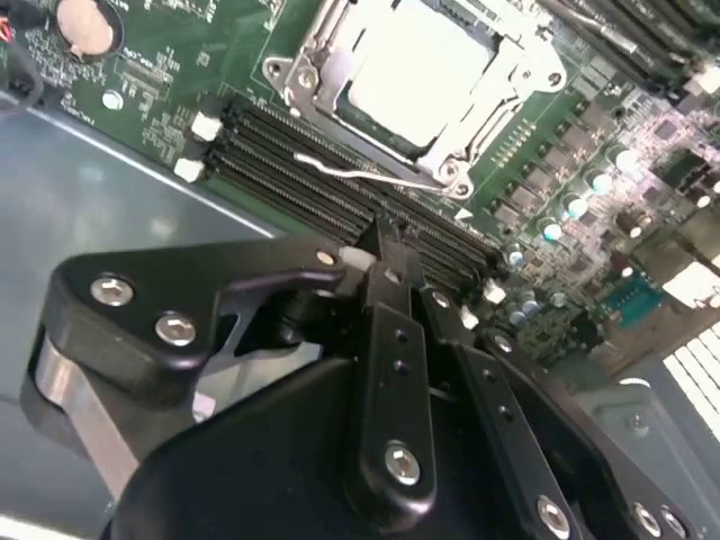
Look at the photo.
> What's the distance from my viewpoint to the pale cpu at [416, 61], in m? Leave out the unit.
0.164
> the point at [437, 349] or the cpu cover at [315, 69] nearer to camera
point at [437, 349]
> Who's closer to the camera, the point at [506, 501] or the point at [639, 450]?
point at [506, 501]
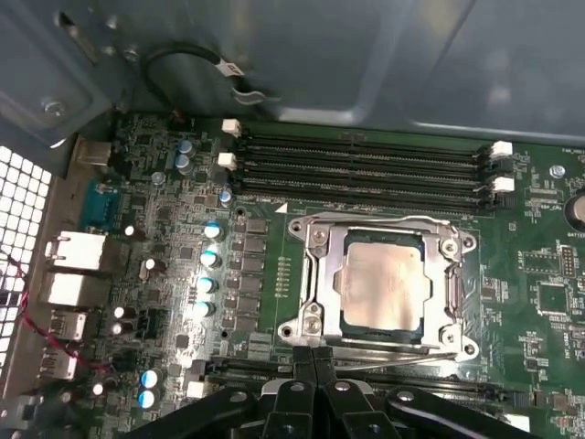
> What's the distance from my viewpoint to the cpu cover at [326, 273], in m? Leave out the unit.
0.189
> the point at [57, 352] or the point at [513, 129] nearer to camera
point at [57, 352]
